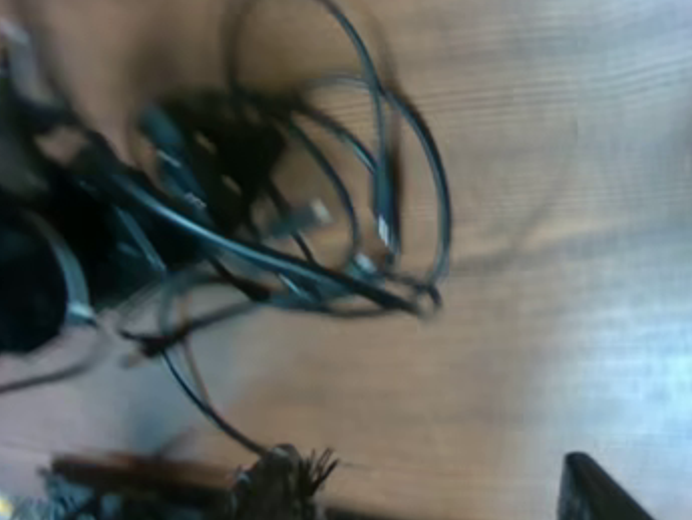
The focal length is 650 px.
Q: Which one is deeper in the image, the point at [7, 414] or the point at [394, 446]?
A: The point at [7, 414].
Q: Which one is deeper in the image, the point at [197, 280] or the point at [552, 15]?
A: The point at [197, 280].
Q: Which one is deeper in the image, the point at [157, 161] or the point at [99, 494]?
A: The point at [99, 494].
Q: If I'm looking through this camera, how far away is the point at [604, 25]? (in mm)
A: 252 millimetres.
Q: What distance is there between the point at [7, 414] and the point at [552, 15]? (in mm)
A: 654 millimetres.
